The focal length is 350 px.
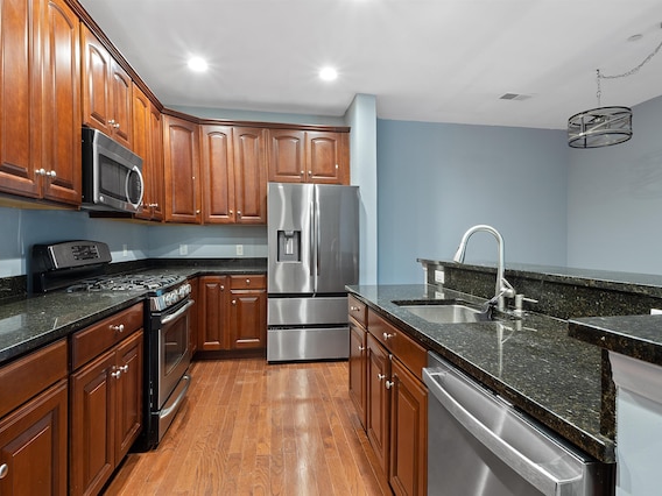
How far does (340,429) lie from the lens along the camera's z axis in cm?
224

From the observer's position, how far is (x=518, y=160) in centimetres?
463

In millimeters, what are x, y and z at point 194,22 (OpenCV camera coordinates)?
(-945, -1560, 2435)

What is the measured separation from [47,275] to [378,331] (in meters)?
1.90

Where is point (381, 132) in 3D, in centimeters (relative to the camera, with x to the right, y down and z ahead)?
(63, -144, 433)

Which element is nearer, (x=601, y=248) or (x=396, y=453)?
(x=396, y=453)

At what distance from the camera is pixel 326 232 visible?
3.40m

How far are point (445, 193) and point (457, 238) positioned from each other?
0.59 meters

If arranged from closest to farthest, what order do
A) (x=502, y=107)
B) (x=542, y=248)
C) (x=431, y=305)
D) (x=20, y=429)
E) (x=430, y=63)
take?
(x=20, y=429)
(x=431, y=305)
(x=430, y=63)
(x=502, y=107)
(x=542, y=248)

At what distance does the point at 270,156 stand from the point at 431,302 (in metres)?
2.54

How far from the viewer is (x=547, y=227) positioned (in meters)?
4.72

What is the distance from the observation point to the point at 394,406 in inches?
58.6

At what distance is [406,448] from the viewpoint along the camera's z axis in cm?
134

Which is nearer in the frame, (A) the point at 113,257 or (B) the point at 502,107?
(A) the point at 113,257

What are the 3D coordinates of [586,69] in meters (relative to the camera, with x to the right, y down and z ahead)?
(2.30, -1.61, 3.11)

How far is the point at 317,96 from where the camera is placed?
11.8 feet

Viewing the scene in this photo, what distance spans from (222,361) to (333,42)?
121 inches

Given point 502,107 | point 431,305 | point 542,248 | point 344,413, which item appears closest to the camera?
point 431,305

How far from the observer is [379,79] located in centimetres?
325

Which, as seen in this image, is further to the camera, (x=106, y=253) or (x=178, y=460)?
(x=106, y=253)

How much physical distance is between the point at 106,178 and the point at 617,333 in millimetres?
2411

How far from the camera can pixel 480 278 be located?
1.93m

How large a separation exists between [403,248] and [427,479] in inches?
132
